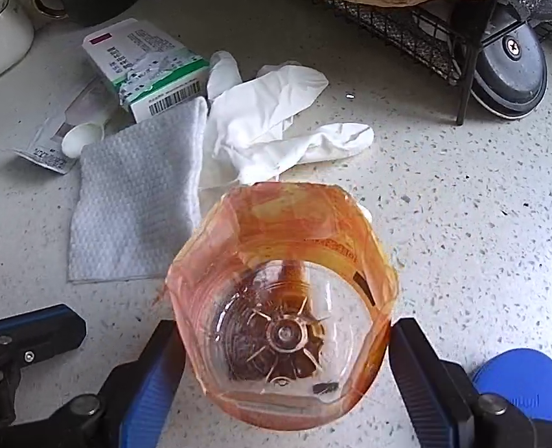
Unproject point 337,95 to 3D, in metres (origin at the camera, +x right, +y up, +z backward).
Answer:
(0.036, 0.077, -0.225)

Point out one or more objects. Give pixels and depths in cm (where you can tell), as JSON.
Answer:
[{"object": "orange plastic bottle", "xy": [283, 301]}, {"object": "blue lid", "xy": [519, 385], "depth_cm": 12.0}, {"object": "black wire rack", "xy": [402, 28]}]

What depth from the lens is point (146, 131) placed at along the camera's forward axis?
0.678 feet

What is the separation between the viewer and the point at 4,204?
233mm

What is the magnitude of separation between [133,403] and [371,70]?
226 millimetres

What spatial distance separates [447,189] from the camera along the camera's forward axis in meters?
0.185

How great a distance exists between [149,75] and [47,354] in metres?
0.170

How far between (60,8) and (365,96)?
363mm

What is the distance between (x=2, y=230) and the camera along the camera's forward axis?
0.222 m

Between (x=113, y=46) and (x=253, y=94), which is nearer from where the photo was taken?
(x=253, y=94)

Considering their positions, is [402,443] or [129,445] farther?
[402,443]

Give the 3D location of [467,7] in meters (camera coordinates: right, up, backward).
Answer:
(0.103, 0.117, -0.171)

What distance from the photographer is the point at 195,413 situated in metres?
0.153

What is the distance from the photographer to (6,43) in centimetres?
31.4

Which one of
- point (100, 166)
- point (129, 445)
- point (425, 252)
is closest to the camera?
point (129, 445)

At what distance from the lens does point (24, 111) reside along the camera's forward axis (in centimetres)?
28.2

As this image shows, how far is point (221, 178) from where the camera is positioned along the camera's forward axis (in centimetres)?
18.4

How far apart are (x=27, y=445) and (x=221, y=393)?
69 millimetres
